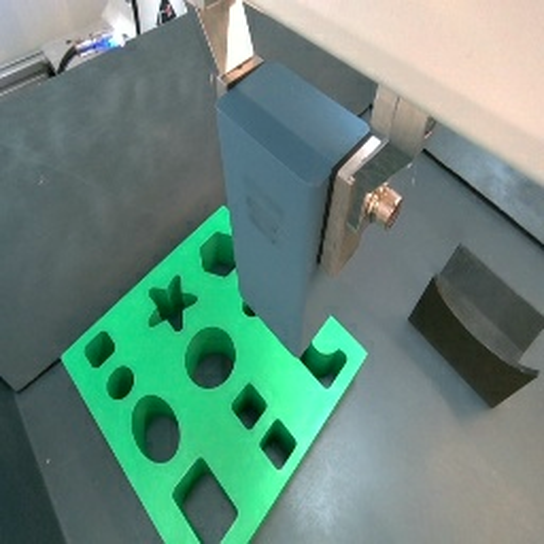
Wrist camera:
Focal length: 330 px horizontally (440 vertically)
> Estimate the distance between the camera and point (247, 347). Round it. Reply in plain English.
In this image, the depth of point (247, 347) is roughly 36 centimeters.
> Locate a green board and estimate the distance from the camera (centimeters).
(107, 372), 34 centimeters
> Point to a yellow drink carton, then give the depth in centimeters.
I don't see any yellow drink carton in this image.
